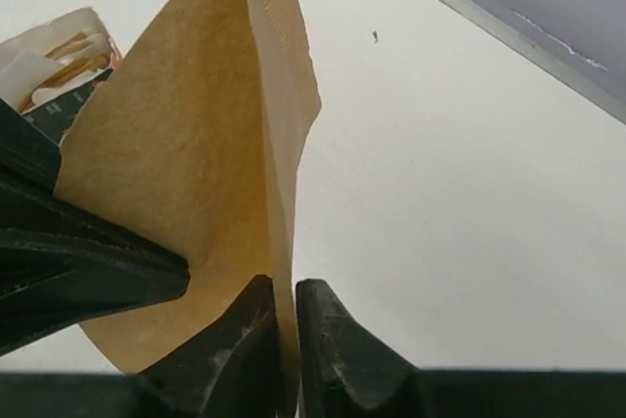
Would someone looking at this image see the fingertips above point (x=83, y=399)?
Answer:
yes
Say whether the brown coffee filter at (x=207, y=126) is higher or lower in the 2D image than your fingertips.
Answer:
higher
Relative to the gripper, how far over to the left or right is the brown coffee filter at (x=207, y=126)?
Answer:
1.9 cm to the left
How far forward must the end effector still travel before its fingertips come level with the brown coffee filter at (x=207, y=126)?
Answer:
1.7 cm
